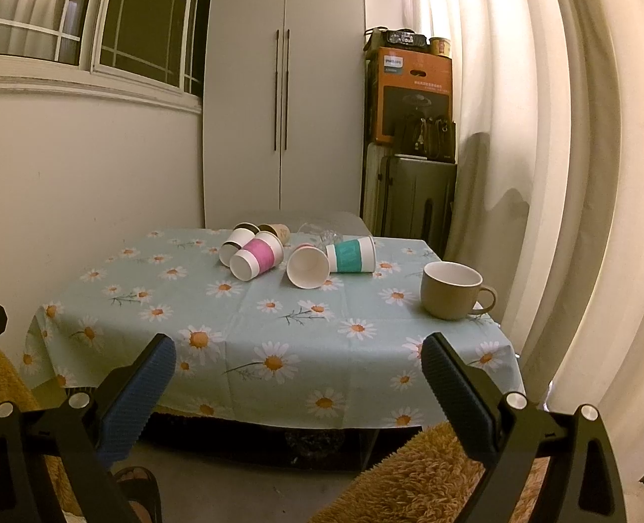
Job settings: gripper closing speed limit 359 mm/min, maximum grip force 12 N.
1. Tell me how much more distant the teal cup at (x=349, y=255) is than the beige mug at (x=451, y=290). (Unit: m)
My estimate is 0.16 m.
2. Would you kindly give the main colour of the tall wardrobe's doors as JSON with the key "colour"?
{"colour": "white"}
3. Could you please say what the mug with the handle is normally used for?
Drinking hot beverages
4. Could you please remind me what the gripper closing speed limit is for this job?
The gripper closing speed limit is 359 mm/min.
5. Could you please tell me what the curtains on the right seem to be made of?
Fabric
